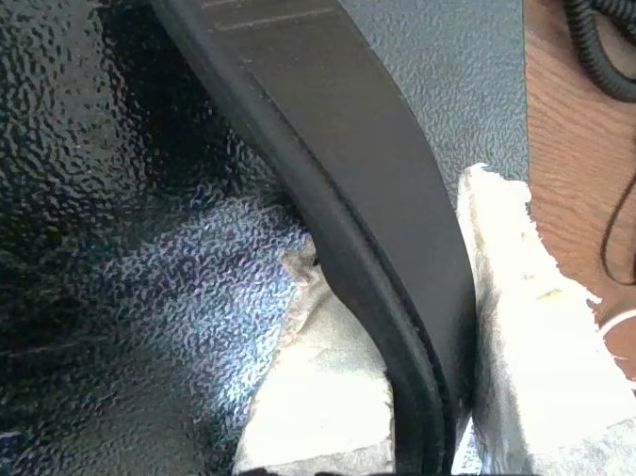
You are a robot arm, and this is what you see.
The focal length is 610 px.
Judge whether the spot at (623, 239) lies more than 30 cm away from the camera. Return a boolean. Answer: True
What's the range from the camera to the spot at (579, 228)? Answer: 59.8 cm
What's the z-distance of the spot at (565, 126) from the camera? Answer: 56.0 cm
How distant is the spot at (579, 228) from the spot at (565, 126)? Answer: 10.8 cm
